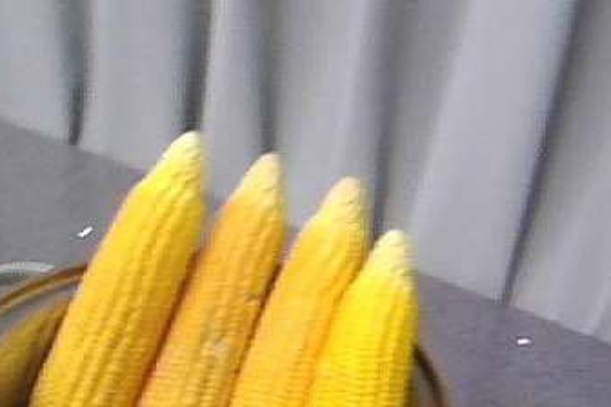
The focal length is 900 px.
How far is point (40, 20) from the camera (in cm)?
88.8
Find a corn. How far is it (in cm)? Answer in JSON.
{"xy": [111, 329], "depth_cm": 44.6}
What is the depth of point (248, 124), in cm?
84.4
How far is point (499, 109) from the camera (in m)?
0.735
